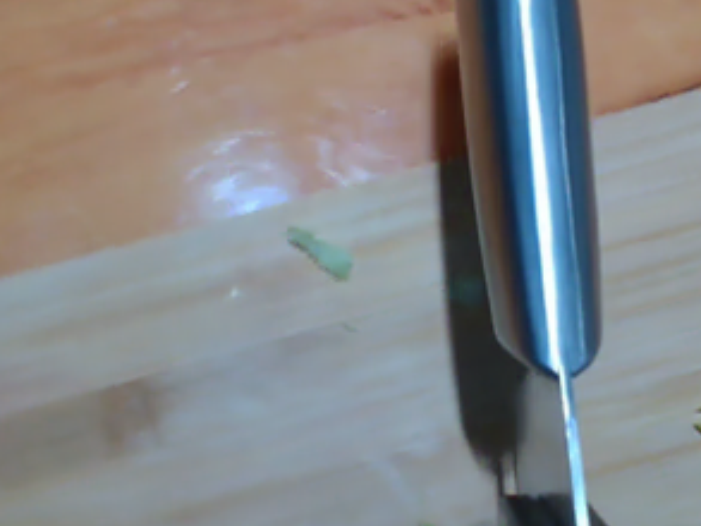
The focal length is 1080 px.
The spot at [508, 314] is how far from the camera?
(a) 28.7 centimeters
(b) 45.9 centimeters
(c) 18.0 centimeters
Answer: c
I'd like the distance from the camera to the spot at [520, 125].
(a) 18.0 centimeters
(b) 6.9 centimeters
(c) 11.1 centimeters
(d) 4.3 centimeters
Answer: a
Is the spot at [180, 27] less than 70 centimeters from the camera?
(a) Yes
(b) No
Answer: a
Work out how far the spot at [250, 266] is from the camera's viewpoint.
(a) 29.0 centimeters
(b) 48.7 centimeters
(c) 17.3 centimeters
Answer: a
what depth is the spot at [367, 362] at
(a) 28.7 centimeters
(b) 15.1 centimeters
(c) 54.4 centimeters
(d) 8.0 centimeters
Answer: a
